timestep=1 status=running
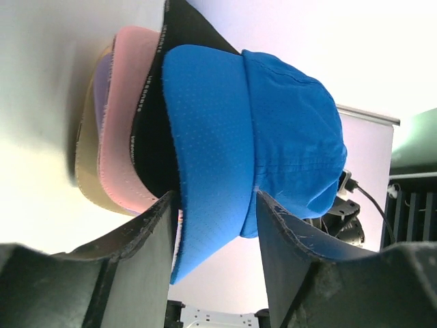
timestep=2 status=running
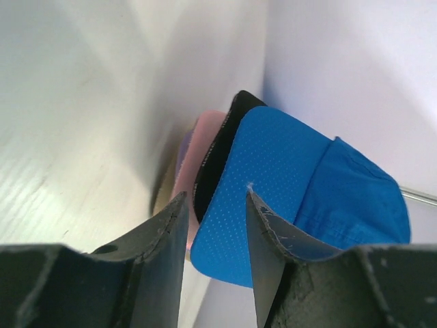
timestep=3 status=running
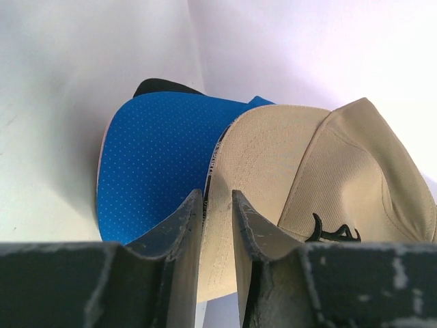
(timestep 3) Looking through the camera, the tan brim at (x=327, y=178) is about 8 inches away.
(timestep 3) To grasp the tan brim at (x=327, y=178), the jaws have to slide right.
